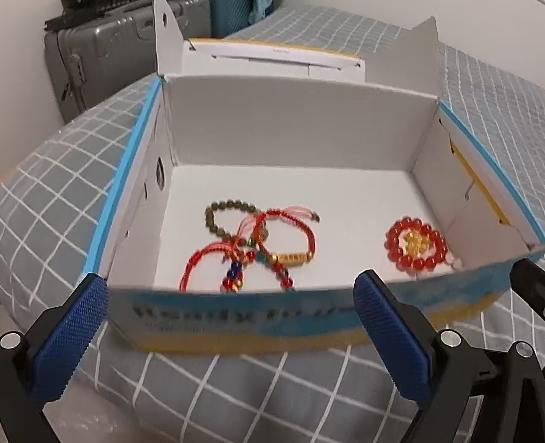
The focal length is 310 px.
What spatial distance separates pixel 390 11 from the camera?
94.7 cm

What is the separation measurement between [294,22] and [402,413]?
110.9 cm

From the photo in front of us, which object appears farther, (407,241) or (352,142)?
(352,142)

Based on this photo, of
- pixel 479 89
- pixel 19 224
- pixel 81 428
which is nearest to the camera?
pixel 19 224

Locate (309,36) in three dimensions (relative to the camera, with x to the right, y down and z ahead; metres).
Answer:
(0.139, -0.588, 0.859)

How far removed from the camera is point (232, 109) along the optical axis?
0.999ft

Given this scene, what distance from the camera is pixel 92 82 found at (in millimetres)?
554

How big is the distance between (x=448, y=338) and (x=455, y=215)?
29.0cm

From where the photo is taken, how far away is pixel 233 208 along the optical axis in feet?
1.053

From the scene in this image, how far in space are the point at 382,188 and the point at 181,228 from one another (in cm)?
24.7

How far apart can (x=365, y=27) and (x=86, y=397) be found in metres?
1.500

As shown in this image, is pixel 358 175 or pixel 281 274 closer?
pixel 281 274

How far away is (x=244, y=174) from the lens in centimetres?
35.7

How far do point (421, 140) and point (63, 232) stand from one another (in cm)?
44.3

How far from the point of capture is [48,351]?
0.060 meters

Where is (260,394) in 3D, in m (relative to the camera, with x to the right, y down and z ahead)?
(-0.005, 0.133, 0.209)

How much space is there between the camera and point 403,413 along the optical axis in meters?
0.198

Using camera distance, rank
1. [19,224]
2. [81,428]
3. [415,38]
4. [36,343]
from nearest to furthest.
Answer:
[36,343] < [19,224] < [415,38] < [81,428]

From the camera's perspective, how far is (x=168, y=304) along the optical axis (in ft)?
0.462

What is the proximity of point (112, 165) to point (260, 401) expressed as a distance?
0.305 meters

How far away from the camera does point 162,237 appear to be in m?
0.287

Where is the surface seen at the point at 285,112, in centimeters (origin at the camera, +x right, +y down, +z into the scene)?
(1.6, -11.6, 31.6)

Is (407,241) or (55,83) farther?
(55,83)
